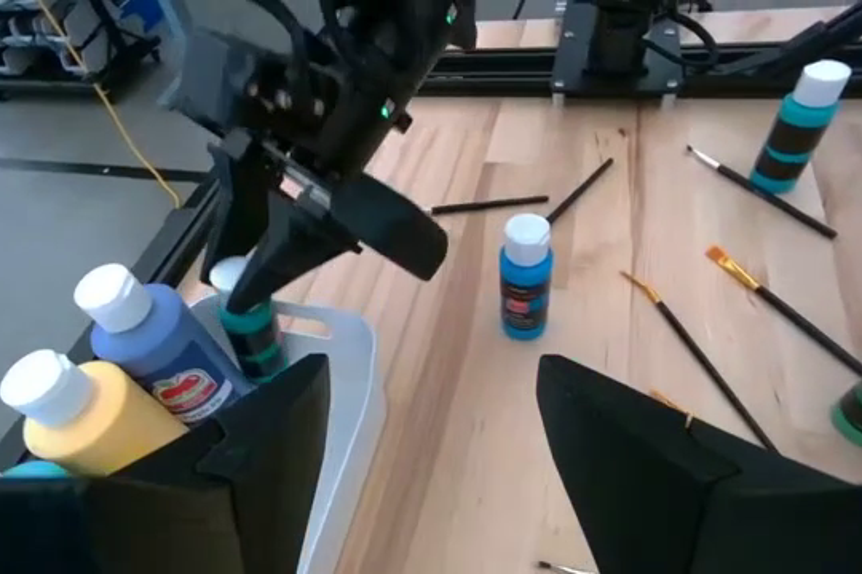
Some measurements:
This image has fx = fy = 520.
How far in the gripper's pointing direction does the white cap at pixel 110,295 lie beyond the fingertips?
Answer: approx. 137 mm
In the photo, does the white cap at pixel 110,295 appear to the left of the hand? (yes/no)
Answer: yes
